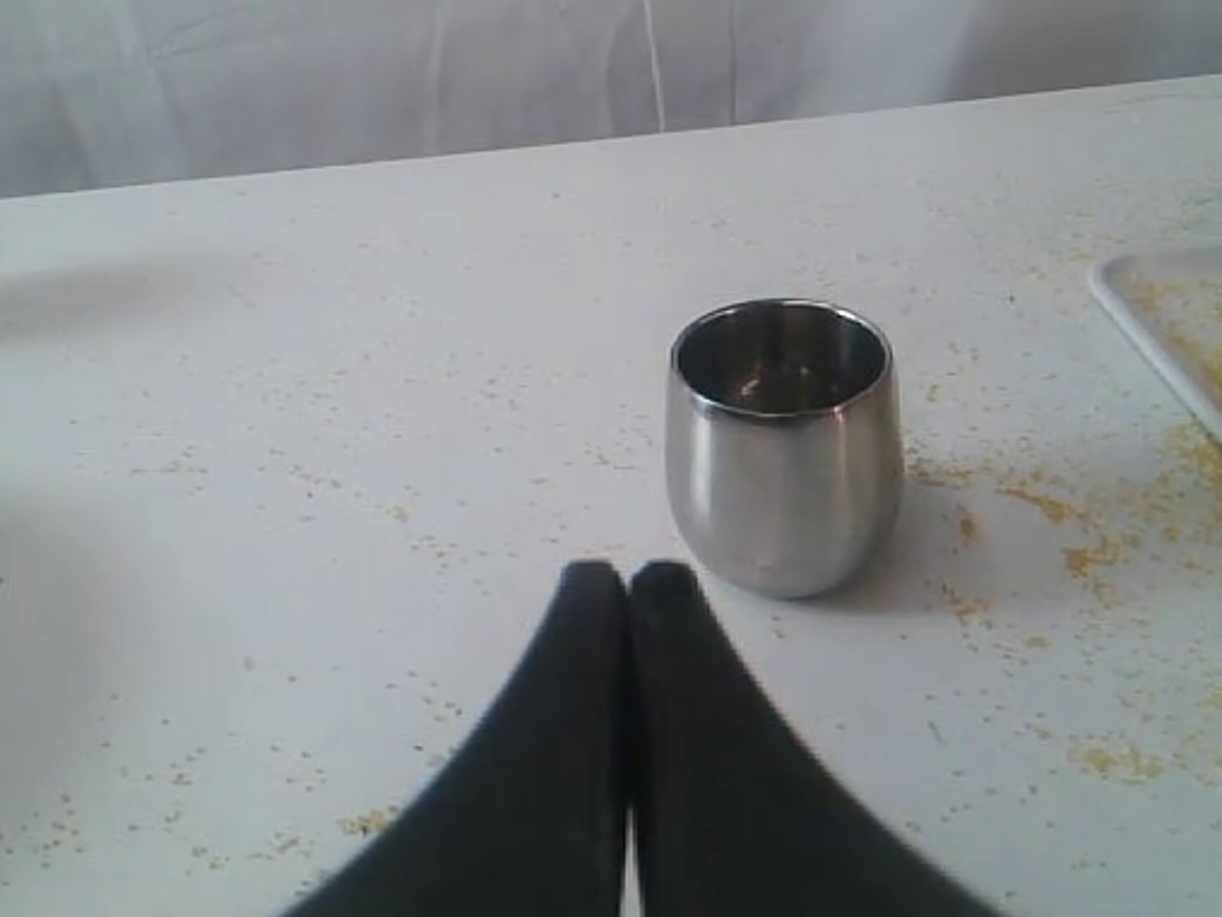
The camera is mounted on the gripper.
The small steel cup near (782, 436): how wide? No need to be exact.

Around 70 mm across.

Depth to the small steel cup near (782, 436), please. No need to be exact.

Close to 332 mm.

